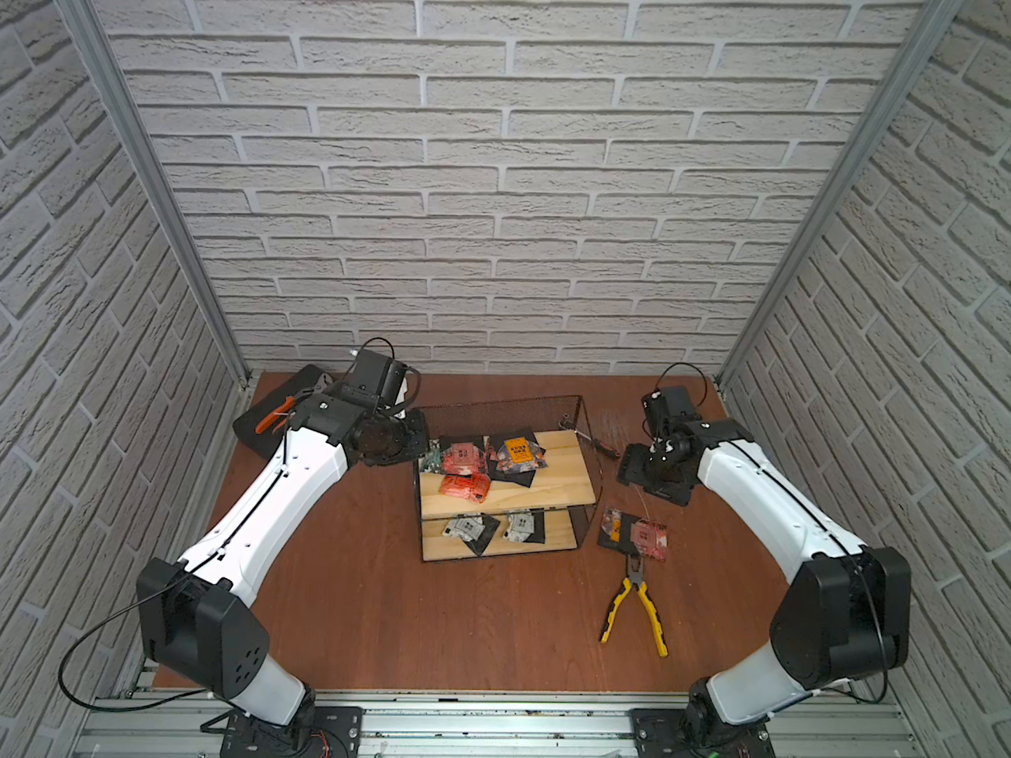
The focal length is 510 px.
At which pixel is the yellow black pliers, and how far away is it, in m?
(634, 563), 0.923 m
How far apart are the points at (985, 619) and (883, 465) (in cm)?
24.0
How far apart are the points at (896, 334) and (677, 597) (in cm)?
53.9
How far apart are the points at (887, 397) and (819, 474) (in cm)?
20.1
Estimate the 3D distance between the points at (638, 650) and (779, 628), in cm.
38.7
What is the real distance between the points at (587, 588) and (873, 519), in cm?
47.0
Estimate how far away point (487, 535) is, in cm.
94.7
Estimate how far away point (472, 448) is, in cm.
87.6
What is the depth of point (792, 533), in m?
0.491
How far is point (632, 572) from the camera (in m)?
0.909
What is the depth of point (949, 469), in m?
0.693
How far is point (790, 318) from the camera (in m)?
1.036
